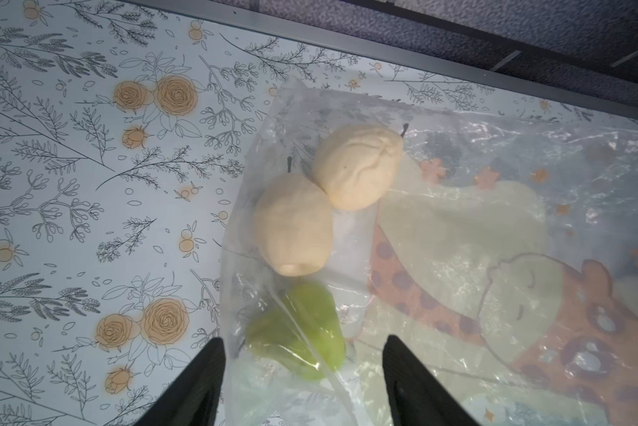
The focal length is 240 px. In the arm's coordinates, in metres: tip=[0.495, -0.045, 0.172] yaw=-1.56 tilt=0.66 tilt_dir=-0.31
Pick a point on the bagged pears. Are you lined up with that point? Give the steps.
Bagged pears: pixel (294, 228)
Going straight down, the gripper lands at: (265, 289)
Gap right in the image ≈ 0.014 m
Gap up in the image ≈ 0.051 m
Image right, in the arm's axes = (cos(yaw), sin(yaw)) = (cos(-1.56), sin(-1.56)) = (0.011, -1.000)
Image up, in the arm's axes = (-sin(yaw), cos(yaw)) = (1.000, 0.011)
Move = gap right × image right + gap up × image up = 0.014 × (0.011, -1.000) + 0.051 × (1.000, 0.011) = (0.051, -0.013) m
Goal = tip + move = (0.495, -0.045) + (0.051, -0.013) = (0.546, -0.058) m
Distance to move = √(0.051² + (-0.013)²) = 0.053 m
Lined up (within 0.02 m)? 0.053 ≥ 0.02, so no
